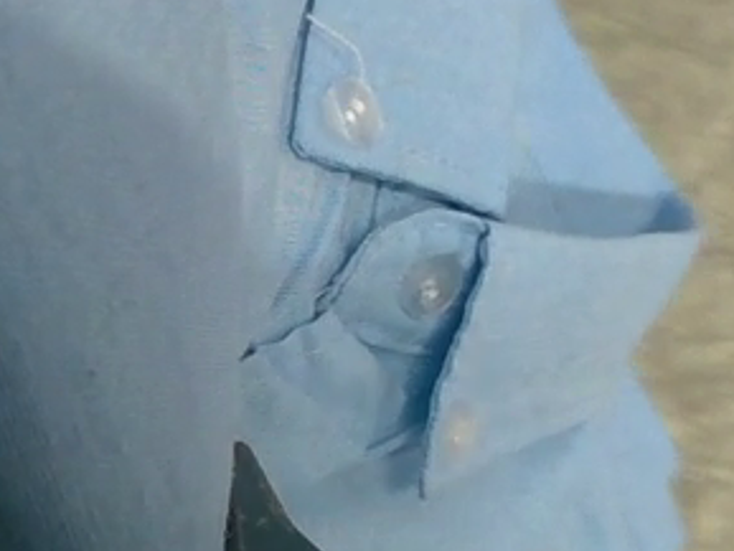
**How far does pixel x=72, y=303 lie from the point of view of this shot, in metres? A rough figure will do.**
Roughly 0.08 metres from the viewpoint.

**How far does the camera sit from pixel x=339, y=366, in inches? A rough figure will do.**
Approximately 7 inches.

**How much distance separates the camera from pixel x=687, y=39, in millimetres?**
327 millimetres from the camera.

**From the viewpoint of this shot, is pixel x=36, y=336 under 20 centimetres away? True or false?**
True.

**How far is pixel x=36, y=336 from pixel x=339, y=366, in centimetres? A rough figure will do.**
That's roughly 11 centimetres.

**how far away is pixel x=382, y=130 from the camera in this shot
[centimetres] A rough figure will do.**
Somewhere near 18 centimetres.

